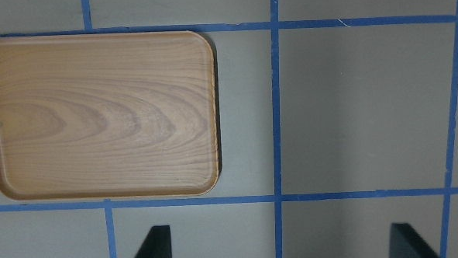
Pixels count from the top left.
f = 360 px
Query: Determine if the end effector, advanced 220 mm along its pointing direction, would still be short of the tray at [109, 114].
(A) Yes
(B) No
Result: (A) Yes
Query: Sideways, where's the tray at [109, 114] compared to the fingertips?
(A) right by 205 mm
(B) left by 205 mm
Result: (B) left by 205 mm
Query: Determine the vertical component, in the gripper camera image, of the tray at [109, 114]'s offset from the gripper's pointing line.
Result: Up by 6 mm
